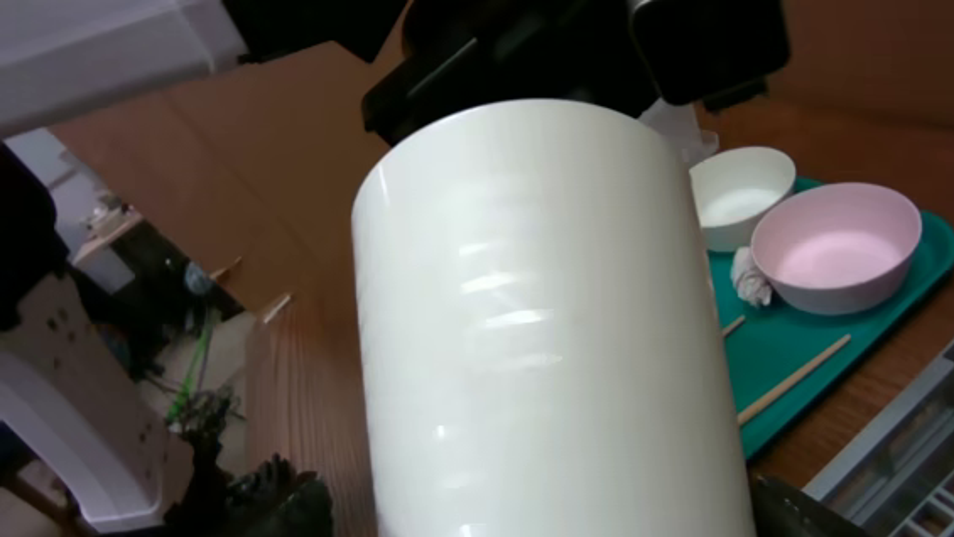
Is the chopstick at column 828, row 353 at a distance of less than 0.8 metres from the tips of the gripper fingers? -> Yes
Left or right of the gripper: the teal tray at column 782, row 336? Reply in plain English. -> The teal tray is positioned to the gripper's right.
From the fingertips, how far forward (along the gripper axis) is the teal tray, in meters? Reply in plain English. -> The approach depth from the fingertips to the teal tray is about 0.316 metres.
